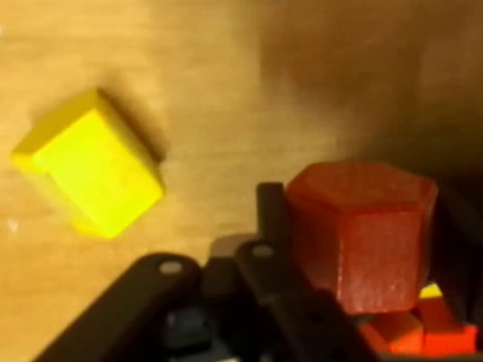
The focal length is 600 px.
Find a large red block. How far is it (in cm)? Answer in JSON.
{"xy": [361, 200], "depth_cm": 15.1}
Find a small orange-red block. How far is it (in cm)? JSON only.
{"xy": [393, 333], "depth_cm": 22.8}
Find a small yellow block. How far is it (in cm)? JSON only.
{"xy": [81, 156], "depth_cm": 19.4}
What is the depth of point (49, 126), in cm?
20.3
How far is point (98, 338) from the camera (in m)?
0.096
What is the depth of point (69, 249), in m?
0.260
